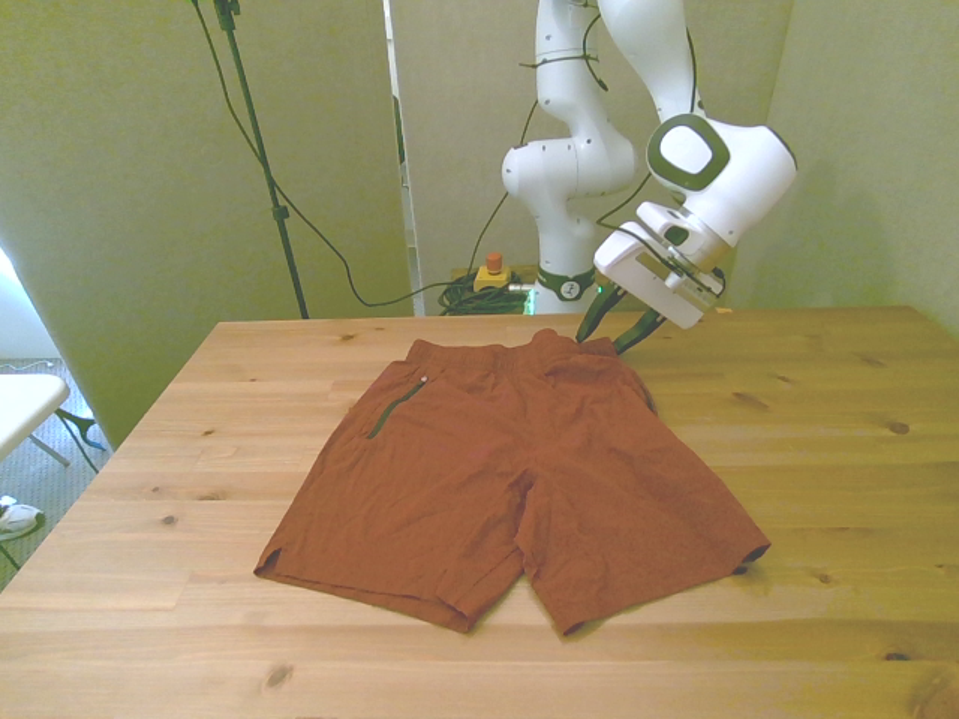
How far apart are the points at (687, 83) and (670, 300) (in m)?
0.321
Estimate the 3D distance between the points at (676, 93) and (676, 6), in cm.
11.4
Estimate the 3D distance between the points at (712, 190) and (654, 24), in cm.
25.2
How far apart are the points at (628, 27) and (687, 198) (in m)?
0.252
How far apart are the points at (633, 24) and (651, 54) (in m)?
0.053
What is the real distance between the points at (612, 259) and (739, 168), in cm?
18.3
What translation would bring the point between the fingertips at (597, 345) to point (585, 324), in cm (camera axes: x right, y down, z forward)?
-2.3, -2.9, -3.1
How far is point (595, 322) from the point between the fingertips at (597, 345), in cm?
5.1
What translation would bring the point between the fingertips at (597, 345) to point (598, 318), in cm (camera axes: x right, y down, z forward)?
-0.7, -3.6, -4.4
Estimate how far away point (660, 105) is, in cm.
87.3
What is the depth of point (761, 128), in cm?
71.1
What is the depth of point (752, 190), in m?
0.708
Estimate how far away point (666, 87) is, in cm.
85.9
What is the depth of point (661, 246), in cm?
73.9
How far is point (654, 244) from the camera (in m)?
0.737
